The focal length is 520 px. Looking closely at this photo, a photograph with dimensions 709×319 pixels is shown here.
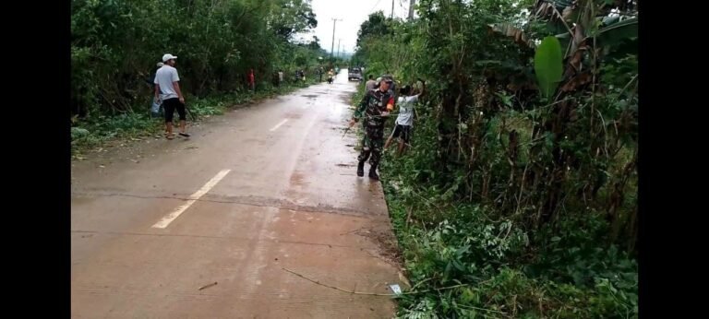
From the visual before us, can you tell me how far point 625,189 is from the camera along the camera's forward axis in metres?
4.38

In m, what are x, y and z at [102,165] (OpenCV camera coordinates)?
(-3.96, 0.09, 8.15)

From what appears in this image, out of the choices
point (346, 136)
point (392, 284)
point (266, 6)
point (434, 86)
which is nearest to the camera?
point (392, 284)

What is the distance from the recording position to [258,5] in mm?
22062

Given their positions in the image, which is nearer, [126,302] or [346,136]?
[126,302]

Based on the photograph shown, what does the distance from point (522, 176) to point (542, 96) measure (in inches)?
35.3

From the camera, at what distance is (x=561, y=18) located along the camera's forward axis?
5.15m

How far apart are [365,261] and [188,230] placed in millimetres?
1825

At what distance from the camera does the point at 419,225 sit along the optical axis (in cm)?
598

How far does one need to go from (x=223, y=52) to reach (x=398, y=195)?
15230mm

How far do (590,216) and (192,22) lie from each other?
16.0 m

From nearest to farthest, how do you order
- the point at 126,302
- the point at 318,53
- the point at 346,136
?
the point at 126,302
the point at 346,136
the point at 318,53

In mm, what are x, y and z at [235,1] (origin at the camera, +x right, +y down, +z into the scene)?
(-4817, -6430, 21109)

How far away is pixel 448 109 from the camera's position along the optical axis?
24.1 ft

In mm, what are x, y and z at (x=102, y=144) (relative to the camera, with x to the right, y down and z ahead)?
(-4832, -293, 9984)

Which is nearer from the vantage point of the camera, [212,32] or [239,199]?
[239,199]

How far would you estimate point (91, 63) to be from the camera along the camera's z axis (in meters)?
11.2

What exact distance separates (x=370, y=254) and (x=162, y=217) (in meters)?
2.34

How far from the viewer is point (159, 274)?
13.6 feet

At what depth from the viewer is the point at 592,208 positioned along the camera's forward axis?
4.73 m

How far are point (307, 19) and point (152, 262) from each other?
166 ft

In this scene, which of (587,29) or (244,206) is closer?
(587,29)

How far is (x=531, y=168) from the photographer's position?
16.7 feet
